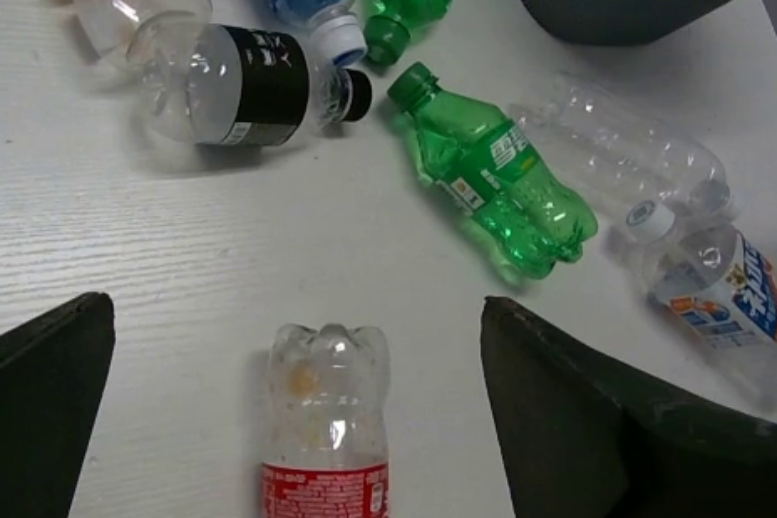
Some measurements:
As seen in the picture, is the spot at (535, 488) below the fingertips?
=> yes
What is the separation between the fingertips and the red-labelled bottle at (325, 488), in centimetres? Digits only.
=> 17.7
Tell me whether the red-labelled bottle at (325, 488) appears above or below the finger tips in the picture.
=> below
